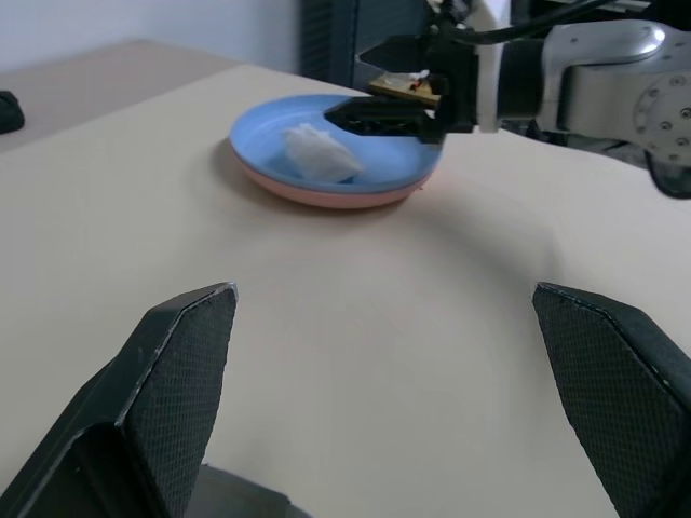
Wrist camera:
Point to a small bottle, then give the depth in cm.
not in frame
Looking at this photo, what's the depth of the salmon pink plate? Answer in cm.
32.3 centimetres
